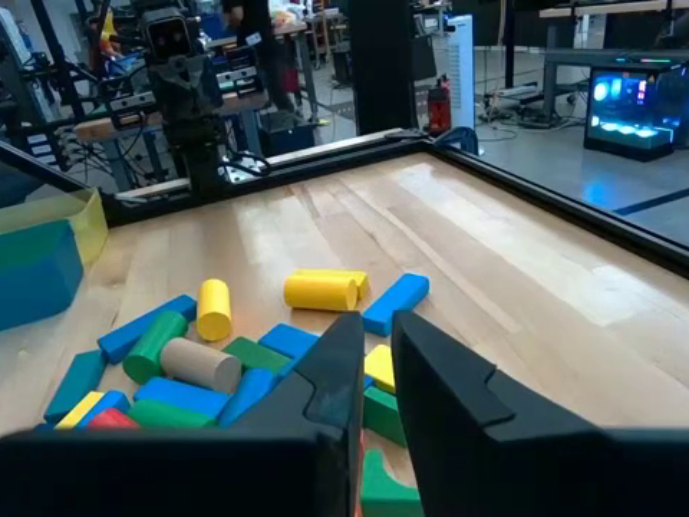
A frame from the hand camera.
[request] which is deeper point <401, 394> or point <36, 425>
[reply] point <36, 425>
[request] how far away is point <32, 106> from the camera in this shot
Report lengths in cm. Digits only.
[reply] 213.2
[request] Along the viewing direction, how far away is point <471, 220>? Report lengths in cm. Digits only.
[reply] 54.5
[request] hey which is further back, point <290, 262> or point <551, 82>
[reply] point <551, 82>
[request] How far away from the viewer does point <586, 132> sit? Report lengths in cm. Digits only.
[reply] 347.6
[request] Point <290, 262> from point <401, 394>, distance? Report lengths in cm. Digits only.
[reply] 42.5
